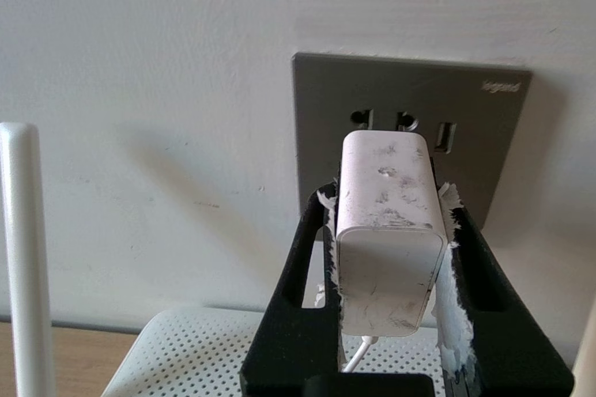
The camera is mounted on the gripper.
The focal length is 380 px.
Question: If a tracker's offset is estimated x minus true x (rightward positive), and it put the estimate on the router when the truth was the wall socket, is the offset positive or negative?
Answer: Negative.

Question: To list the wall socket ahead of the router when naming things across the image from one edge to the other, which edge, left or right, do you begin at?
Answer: Right.

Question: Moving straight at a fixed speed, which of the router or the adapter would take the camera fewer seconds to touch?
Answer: The adapter.

